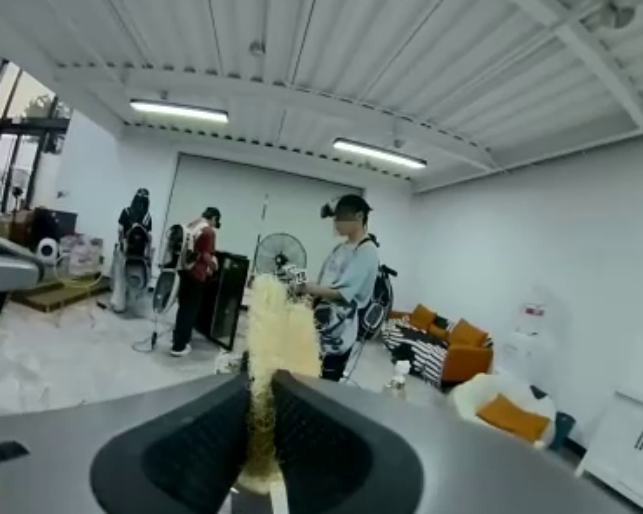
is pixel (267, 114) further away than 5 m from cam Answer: no
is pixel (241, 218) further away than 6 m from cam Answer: no
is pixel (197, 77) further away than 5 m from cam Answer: no
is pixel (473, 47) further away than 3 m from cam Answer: no
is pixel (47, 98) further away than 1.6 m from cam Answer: yes
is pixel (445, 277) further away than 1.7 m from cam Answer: yes
